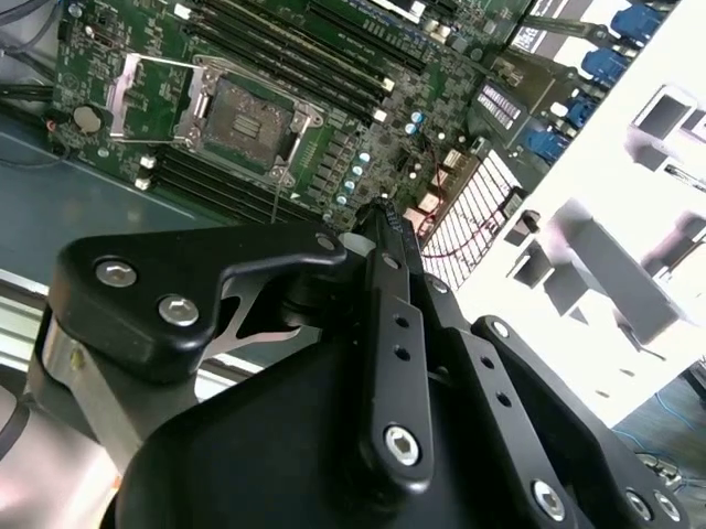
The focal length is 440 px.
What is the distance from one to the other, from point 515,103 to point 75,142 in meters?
0.334

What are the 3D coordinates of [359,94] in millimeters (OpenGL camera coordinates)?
(6, 123, -321)

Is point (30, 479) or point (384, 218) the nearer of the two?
point (384, 218)

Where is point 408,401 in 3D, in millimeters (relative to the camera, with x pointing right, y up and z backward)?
(10, -24, -74)

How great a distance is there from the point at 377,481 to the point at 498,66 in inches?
10.50

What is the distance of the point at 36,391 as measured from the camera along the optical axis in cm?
8.7

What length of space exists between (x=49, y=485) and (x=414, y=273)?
0.433 metres

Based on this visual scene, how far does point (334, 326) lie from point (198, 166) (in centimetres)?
28.5

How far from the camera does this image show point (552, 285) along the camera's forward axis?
419mm

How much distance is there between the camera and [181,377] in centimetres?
7.4

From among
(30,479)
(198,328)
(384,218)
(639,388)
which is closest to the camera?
(198,328)

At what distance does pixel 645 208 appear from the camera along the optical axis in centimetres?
37.7

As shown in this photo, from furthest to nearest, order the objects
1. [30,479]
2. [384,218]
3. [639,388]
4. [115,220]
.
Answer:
[639,388], [30,479], [115,220], [384,218]

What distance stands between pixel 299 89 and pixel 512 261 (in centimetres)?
20.2

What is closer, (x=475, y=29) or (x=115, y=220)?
(x=475, y=29)

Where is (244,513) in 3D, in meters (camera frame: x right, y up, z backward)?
(-0.013, -0.031, -0.054)

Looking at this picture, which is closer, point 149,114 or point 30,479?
point 149,114

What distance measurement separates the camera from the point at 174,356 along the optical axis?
70mm

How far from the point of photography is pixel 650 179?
363 mm

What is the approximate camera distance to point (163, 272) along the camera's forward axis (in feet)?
0.266

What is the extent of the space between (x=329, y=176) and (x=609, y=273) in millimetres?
235

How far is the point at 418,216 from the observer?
1.116 ft

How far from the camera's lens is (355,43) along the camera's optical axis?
0.304 metres
